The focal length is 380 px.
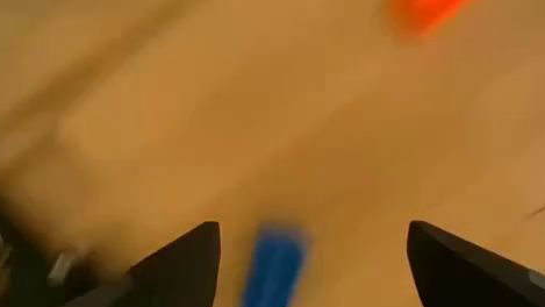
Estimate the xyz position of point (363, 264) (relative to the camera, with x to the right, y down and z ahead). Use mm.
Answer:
(63, 78, 259)

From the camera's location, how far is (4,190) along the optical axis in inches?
8.83

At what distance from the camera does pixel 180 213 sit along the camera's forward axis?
0.238 meters

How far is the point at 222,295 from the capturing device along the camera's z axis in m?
0.252

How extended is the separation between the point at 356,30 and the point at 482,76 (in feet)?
0.291

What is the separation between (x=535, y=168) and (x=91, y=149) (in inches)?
11.56

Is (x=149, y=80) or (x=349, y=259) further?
(x=349, y=259)

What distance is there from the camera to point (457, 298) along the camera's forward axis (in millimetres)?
75

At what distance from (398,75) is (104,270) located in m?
0.225

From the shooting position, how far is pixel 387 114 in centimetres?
24.0

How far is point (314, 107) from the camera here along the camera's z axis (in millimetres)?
235

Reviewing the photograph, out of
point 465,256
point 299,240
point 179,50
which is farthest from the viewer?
point 299,240

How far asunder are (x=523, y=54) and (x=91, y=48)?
26.5 centimetres

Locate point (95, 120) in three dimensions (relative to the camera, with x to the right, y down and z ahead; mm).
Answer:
(-105, -19, 223)

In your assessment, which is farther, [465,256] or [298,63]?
[298,63]

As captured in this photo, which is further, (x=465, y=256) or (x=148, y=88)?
(x=148, y=88)

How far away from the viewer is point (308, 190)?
0.244 m

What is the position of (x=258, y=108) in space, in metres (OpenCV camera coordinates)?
(-0.009, -0.027, 0.232)

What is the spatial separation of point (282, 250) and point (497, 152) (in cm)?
16.0

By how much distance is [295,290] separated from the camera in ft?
0.844

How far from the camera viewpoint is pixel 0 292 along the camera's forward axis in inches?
8.42

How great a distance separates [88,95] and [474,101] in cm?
24.0

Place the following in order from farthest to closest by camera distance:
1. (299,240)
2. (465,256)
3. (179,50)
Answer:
(299,240) > (179,50) > (465,256)
